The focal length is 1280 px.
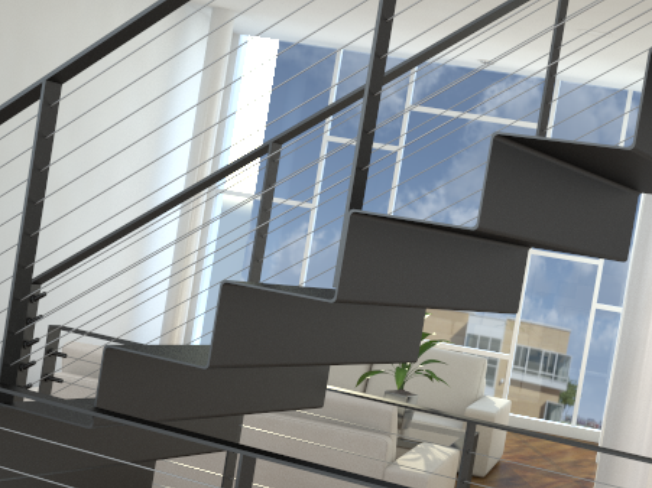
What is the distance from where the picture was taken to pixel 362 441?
14.5 ft

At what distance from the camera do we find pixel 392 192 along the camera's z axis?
8.99 meters

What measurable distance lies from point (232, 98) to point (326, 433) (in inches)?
203

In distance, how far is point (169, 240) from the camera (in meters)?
8.68

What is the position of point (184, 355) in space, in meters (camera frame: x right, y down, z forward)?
(-0.28, 0.22, 2.53)

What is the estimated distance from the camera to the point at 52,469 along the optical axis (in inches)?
111

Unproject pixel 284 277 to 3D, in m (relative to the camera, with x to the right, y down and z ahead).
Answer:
(-0.29, 0.24, 9.18)

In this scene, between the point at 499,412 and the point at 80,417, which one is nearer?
the point at 80,417

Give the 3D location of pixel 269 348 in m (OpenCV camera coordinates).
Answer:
(-0.11, 0.21, 2.58)

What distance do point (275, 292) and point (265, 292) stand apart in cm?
4

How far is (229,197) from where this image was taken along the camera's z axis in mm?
9288

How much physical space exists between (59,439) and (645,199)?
5.90 ft

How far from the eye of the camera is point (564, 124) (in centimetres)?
876

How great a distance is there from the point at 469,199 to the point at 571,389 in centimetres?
149

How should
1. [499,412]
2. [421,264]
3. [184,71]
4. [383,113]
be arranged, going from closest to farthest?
[421,264], [499,412], [184,71], [383,113]

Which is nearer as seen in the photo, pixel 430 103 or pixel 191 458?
pixel 191 458

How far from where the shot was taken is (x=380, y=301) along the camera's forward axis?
243 cm

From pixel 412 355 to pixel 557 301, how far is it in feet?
18.8

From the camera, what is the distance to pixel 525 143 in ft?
7.34

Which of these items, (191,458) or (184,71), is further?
(184,71)

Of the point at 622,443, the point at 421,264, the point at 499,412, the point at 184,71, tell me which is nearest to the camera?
the point at 421,264

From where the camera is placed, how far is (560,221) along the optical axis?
2.51 m

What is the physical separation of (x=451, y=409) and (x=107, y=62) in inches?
107
